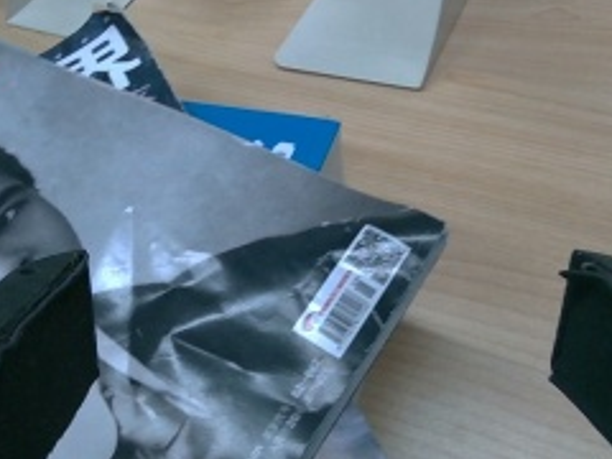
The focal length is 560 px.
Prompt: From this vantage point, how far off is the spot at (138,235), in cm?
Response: 16.9 cm

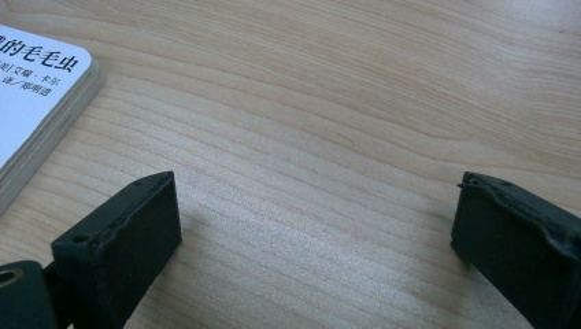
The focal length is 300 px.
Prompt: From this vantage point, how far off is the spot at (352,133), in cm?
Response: 11.5 cm

